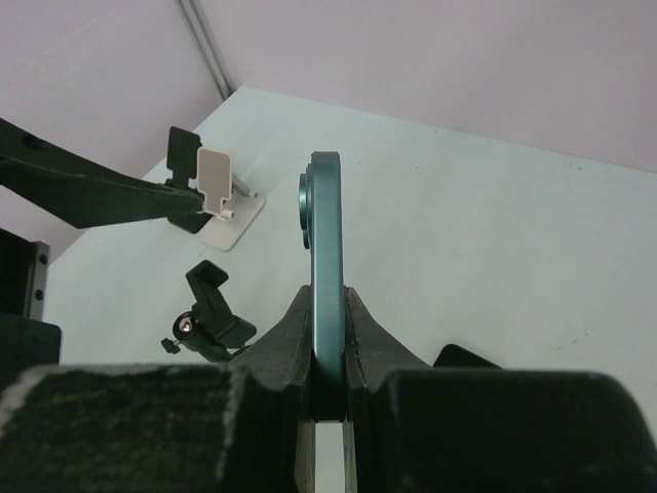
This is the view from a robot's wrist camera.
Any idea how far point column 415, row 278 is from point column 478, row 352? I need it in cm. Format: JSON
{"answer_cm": 12.0}
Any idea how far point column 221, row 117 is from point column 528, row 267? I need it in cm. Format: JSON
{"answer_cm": 64.9}
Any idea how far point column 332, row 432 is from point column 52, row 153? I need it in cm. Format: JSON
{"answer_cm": 36.7}
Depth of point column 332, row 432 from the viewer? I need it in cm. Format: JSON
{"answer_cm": 42.8}
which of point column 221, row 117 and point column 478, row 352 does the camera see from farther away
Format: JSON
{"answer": "point column 221, row 117"}
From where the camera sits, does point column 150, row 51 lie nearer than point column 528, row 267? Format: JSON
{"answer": false}
